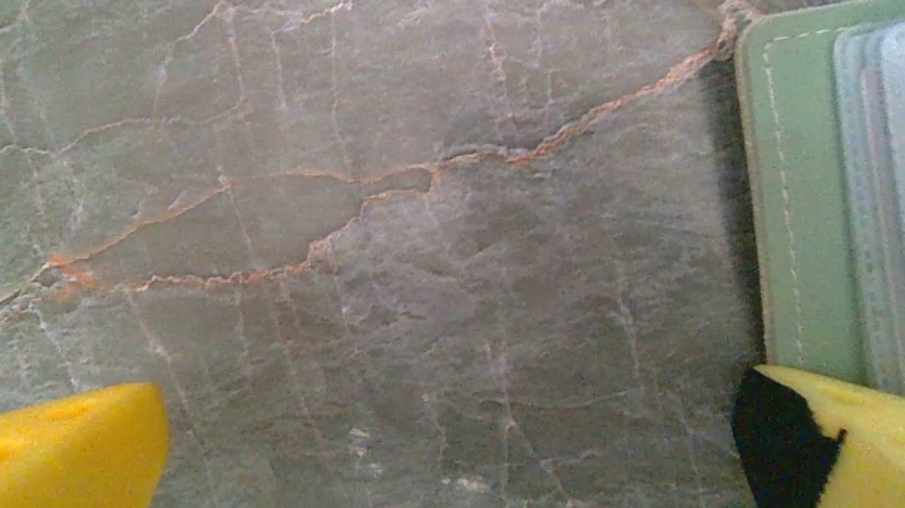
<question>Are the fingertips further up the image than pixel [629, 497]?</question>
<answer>Yes.</answer>
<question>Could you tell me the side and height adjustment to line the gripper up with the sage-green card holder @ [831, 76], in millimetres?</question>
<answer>Right 59mm, then up 47mm.</answer>
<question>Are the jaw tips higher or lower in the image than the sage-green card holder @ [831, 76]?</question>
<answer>Lower.</answer>
